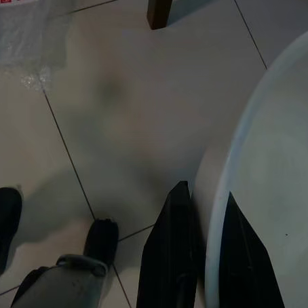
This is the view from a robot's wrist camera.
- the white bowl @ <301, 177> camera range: 14.2 cm
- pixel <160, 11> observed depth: 70.0 cm
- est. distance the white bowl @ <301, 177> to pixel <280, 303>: 9.8 cm
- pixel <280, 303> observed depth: 6.0 cm
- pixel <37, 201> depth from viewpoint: 67.7 cm
